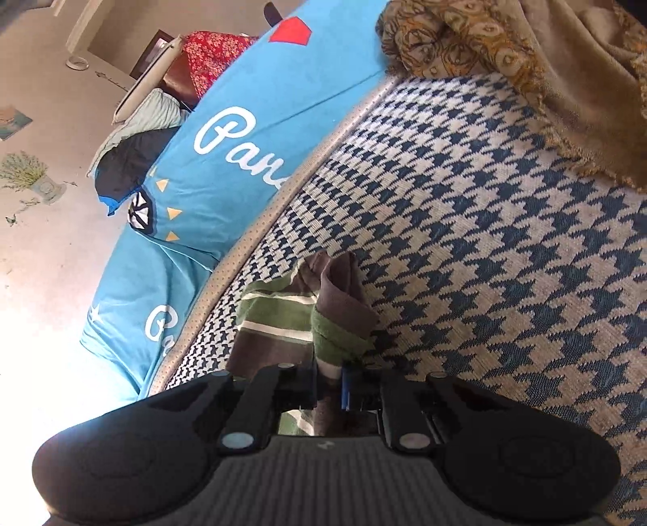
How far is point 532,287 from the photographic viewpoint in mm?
125

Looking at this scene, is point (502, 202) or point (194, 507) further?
point (502, 202)

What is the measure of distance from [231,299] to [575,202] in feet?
1.148

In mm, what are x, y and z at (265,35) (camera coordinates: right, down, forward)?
(-86, -353, 321)

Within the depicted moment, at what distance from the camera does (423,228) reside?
0.630 feet

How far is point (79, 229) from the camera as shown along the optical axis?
1.017m

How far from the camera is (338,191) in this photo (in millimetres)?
284

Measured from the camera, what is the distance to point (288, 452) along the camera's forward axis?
0.053 m

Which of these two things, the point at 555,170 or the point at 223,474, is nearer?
the point at 223,474

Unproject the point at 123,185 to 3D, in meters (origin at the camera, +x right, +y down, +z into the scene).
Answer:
(-0.816, -0.386, 0.973)

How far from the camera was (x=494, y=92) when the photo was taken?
188 mm

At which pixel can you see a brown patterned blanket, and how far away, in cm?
[526,61], 13.4 cm

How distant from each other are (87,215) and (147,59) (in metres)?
3.174

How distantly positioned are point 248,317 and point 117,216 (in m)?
1.458

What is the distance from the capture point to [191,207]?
14.53 inches

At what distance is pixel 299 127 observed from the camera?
354 millimetres

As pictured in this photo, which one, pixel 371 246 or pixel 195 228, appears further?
pixel 195 228

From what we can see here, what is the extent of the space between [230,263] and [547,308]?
35.1 cm
